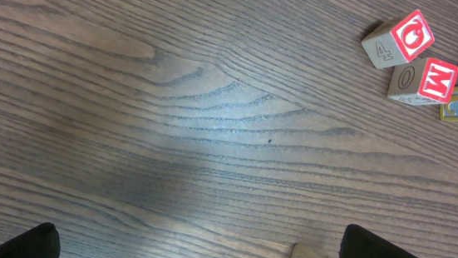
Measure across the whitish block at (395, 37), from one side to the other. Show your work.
Real size ≈ 3.6 cm
Opposite edges: (388, 22), (408, 62)
Size in the image = sqrt((408 - 388)^2 + (62 - 22)^2) = 45 px
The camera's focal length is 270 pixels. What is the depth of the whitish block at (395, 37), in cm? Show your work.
Depth = focal length * real size / size in the image = 270 * 3.6 / 45 = 21.6 cm
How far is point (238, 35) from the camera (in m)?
0.215
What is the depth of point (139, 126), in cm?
21.0
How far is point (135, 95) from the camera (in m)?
0.207
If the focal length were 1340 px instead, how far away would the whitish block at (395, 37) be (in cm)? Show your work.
Depth = focal length * real size / size in the image = 1340 * 3.6 / 45 = 107.2 cm
